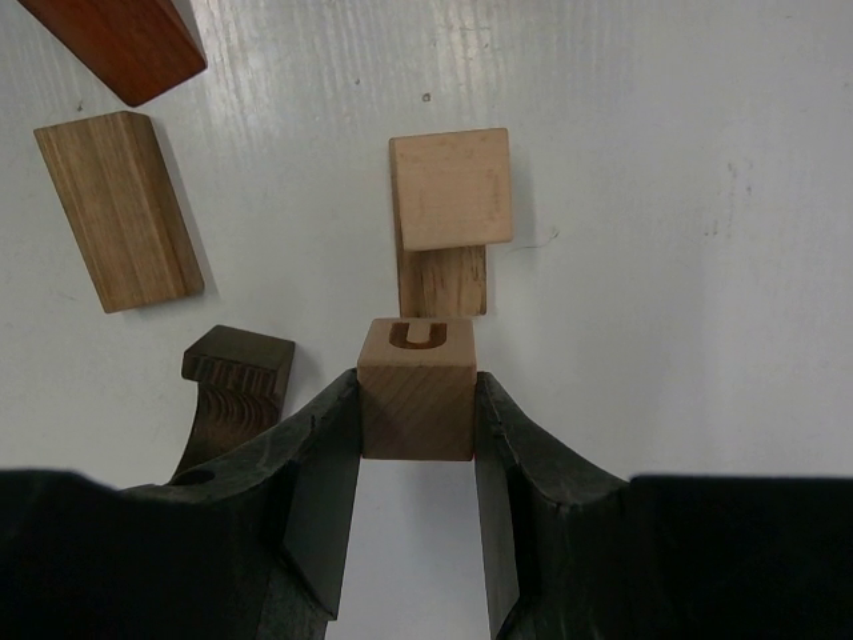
I'm wondering whether the lettered cube located at 419,360 is less wide than 2.5 inches. True or false?
Answer: True
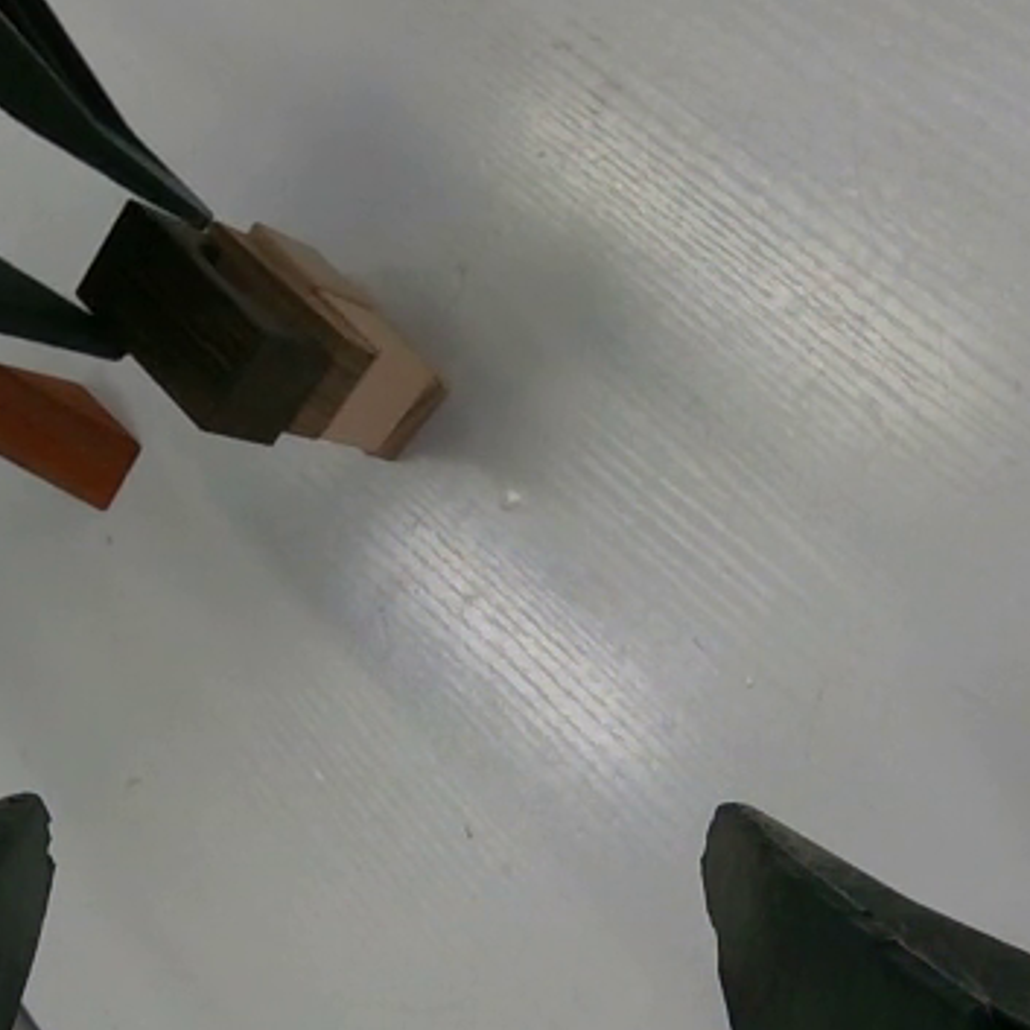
I'm wondering whether the dark block located at 231,360 is less wide than 2 inches. True or false?
Answer: True
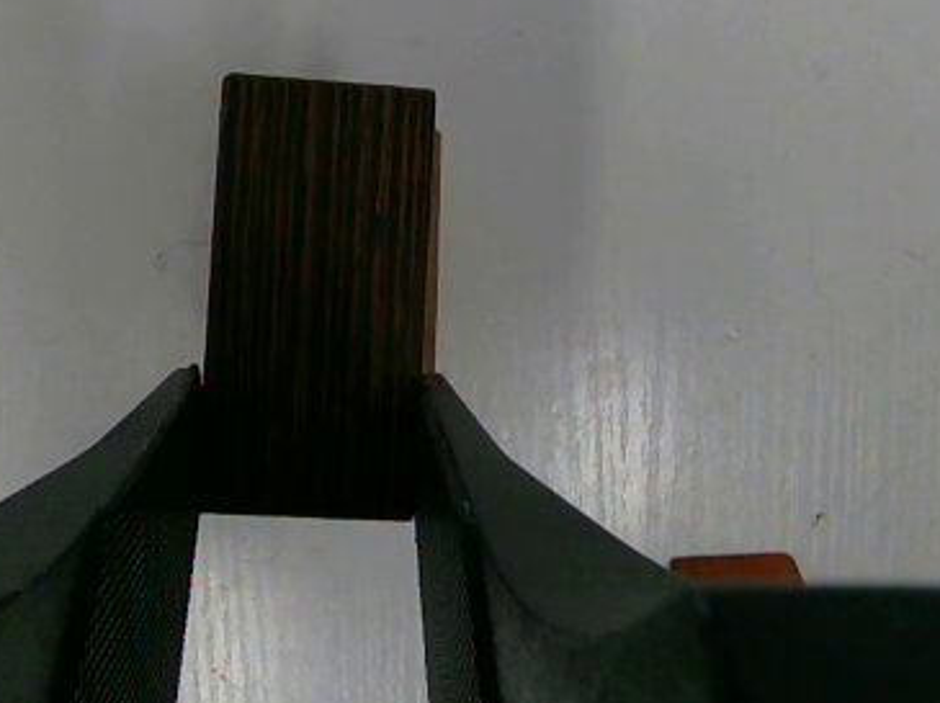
I'm wondering whether the dark brown striped block located at 315,338 is less wide than 0.6 inches. True or false?
Answer: False
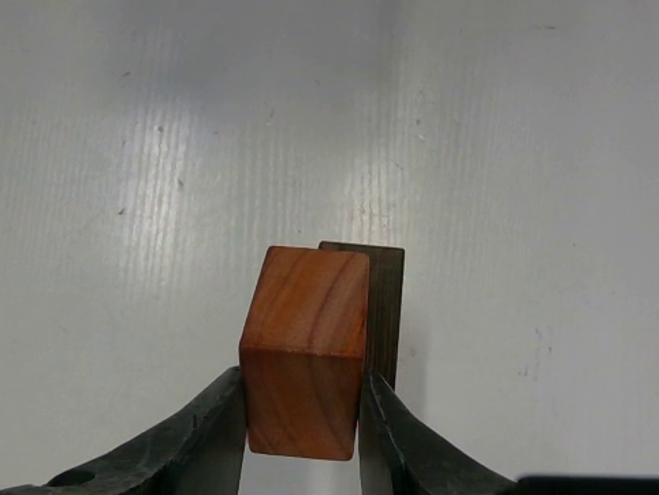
I'm wondering whether the reddish-brown wooden block located at 302,341 is less wide than 2.7 inches. True or false?
Answer: True
